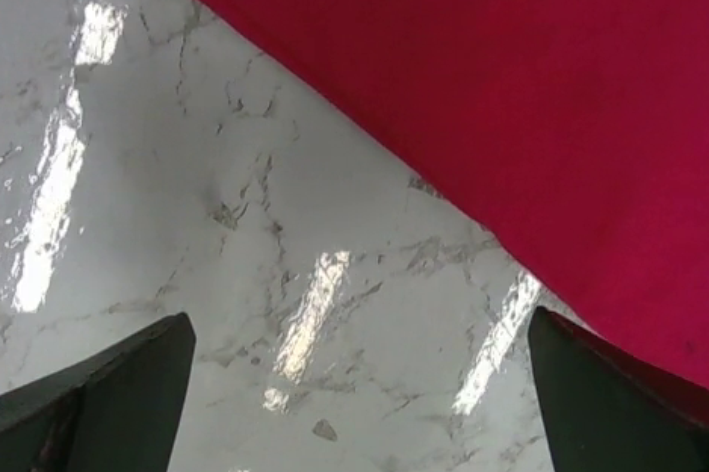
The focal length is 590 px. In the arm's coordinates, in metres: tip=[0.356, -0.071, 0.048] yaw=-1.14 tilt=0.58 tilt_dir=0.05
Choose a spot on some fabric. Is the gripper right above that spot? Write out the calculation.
Fabric: at (602, 67)
Spot straight below the gripper: (330, 278)
Error right in the picture ≈ 0.083 m
Error up in the picture ≈ 0.061 m
Picture right, in the arm's axes = (cos(yaw), sin(yaw)) = (cos(-1.14), sin(-1.14)) = (0.418, -0.909)
Picture up, in the arm's axes = (-sin(yaw), cos(yaw)) = (0.909, 0.418)
Move = error right × picture right + error up × picture up = 0.083 × (0.418, -0.909) + 0.061 × (0.909, 0.418) = (0.090, -0.050) m
Goal = tip + move = (0.356, -0.071) + (0.090, -0.050) = (0.446, -0.121) m
Length of the move = √(0.090² + (-0.050)²) = 0.103 m
Lined up (within 0.02 m)? 0.103 ≥ 0.02, so no
